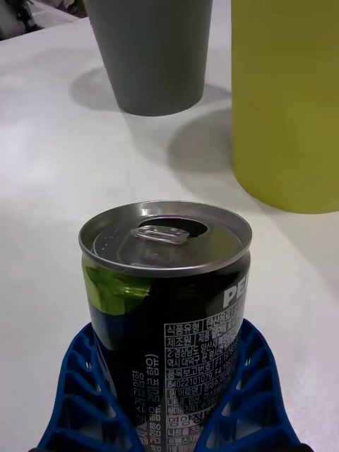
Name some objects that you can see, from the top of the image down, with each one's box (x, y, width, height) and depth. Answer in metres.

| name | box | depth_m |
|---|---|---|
| gray cup | [85, 0, 128, 116] | 0.369 |
| yellow-green cup | [232, 0, 107, 213] | 0.185 |

